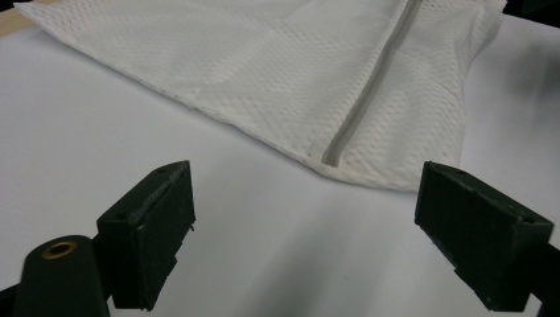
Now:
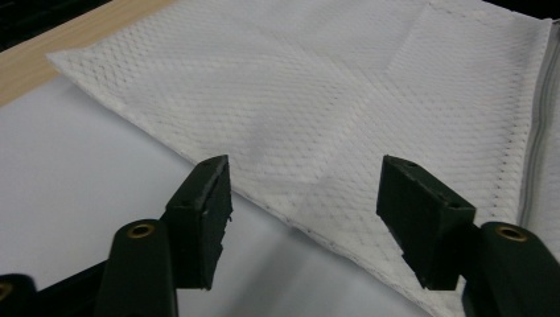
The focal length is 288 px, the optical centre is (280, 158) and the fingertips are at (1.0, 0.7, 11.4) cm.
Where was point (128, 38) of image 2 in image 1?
[84, 0]
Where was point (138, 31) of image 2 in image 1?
out of view
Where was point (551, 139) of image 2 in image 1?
[395, 57]
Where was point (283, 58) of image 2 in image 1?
[207, 15]
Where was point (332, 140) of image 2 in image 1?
[234, 62]
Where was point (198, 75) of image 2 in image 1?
[139, 26]
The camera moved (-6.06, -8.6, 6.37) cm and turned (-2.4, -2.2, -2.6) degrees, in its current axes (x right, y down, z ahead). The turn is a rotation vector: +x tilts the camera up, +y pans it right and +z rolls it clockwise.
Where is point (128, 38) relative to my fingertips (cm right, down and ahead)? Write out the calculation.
In image 1: (84, 0)
Lens distortion: small
Without the rotation = (84, 0) rotated by (2.4, 2.2, 2.6) degrees = (103, -20)
Disparity in y = -20 − 38 = -58 px
Pixels from centre = -20 − 158 = -178 px
Depth = (focal length × move down − pixels from centre × move ahead) / disparity = (288 × (-8.6) − (-178) × 6.37) / (-58) = (-2476.8 − (-1133.86)) / (-58) = -1342.94 / (-58) = 23.2 cm
Right of the camera = (x − centre x) × depth / focal length = (128 − 280) × 23.2 / 288 = -12.2 cm
Down from the camera = (y − centre y) × depth / focal length = (38 − 158) × 23.2 / 288 = -9.7 cm
From the fingertips = (right, down, depth) − fingertips = (-12.2, -9.7, 23.2) − (1.0, 0.7, 11.4) = (-13.2, -10.4, 11.8) cm
Between the fingers? no
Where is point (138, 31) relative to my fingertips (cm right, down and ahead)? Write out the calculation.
In image 1: out of view, so can't triangulate
Depth by eye ≈ 23.5 cm
Right of the camera ≈ -11.7 cm
Down from the camera ≈ -10.5 cm
From the fingertips = (right, down, depth) − fingertips = (-11.7, -10.5, 23.5) − (1.0, 0.7, 11.4) = (-12.7, -11.2, 12.1) cm
Between the fingers? no
